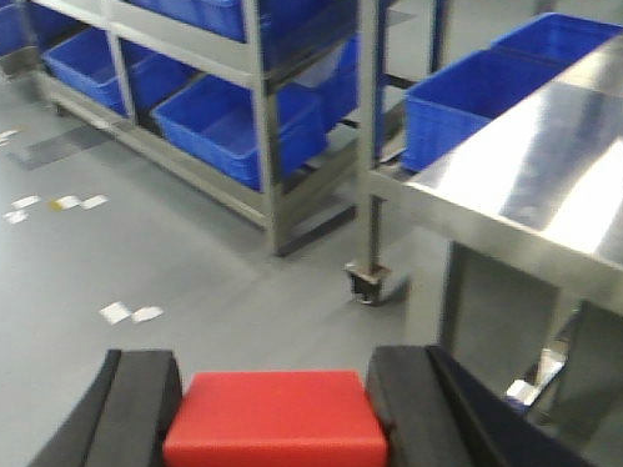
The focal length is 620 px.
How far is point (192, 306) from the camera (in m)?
1.548
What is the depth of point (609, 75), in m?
0.701
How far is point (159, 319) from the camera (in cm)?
151.7
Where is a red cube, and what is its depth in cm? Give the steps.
Pixel: (272, 453)
Endpoints: (165, 456), (386, 456)
Apparent span = 386 - 165 = 221 px
True span ≈ 3.3 cm
Depth = focal length × true span / apparent span = 620 × 3.3 / 221 = 9.3 cm
